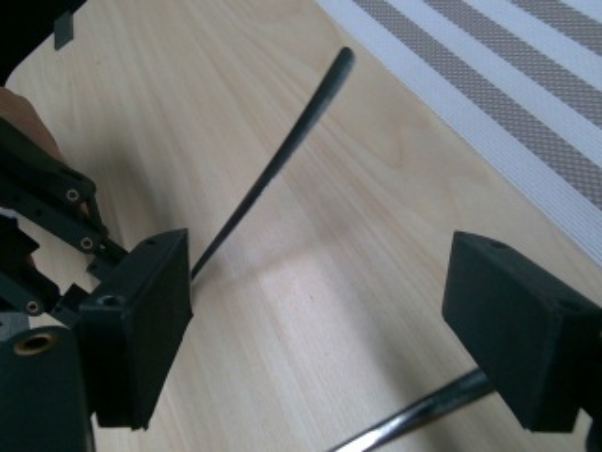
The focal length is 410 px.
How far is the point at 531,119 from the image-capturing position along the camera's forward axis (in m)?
0.17

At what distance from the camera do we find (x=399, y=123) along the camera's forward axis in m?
0.20

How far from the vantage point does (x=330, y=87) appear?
0.473ft

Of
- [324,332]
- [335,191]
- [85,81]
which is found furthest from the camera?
[85,81]

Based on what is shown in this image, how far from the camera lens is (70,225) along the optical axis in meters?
0.17

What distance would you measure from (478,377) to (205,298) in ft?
0.41

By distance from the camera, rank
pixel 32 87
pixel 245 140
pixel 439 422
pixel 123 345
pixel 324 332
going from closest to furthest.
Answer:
pixel 123 345, pixel 439 422, pixel 324 332, pixel 245 140, pixel 32 87

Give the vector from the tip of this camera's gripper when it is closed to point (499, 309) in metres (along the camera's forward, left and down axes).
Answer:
(-0.031, -0.036, 0.010)

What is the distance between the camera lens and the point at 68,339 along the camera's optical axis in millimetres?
62

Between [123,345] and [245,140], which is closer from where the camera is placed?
[123,345]

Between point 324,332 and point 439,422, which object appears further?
point 324,332

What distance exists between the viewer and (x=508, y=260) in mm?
84

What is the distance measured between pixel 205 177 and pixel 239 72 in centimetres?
7.4

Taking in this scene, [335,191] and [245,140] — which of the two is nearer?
[335,191]

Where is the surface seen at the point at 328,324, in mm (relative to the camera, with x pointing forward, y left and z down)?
(176, -11, 42)

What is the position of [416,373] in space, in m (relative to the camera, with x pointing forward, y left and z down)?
(0.156, -0.043, 0.056)

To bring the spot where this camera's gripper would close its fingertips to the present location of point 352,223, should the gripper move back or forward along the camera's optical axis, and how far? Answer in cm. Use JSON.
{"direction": "forward", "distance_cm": 7.6}

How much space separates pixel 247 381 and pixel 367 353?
5.6cm

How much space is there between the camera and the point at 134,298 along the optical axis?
0.07m

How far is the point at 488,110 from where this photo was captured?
0.18m

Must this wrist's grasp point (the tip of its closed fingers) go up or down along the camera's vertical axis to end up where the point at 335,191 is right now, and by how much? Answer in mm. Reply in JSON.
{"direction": "up", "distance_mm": 23}

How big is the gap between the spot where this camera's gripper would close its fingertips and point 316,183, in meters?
0.10

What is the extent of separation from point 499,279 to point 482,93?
0.434 ft

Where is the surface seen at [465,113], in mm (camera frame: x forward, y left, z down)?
(186, -73, -50)

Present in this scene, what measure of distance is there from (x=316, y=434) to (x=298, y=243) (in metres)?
0.08

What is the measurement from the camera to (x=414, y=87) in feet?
0.66

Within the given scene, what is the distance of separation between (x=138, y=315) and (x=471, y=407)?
0.13 meters
